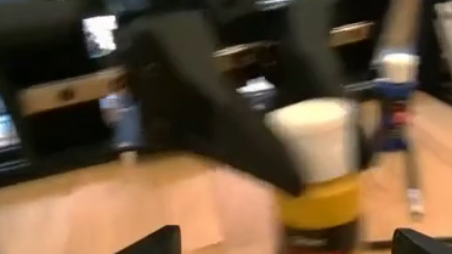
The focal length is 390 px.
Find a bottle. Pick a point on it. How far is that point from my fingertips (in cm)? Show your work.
Where the fingertips would meet: pixel (285, 244), depth ~ 11.0 cm
Bottle: pixel (314, 124), depth ~ 12.9 cm
Forward = object depth - fingertip depth = 12.9 - 11.0 = 1.9 cm
Right of the fingertips ~ 1.1 cm
Down from the fingertips ~ -3.6 cm
Straight-line distance = sqrt(forward**2 + right**2 + down**2) = sqrt(1.9**2 + 1.1**2 + (-3.6)**2) = 4.2 cm
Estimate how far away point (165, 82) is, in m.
0.154
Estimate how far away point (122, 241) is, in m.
0.356
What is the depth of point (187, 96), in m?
0.151
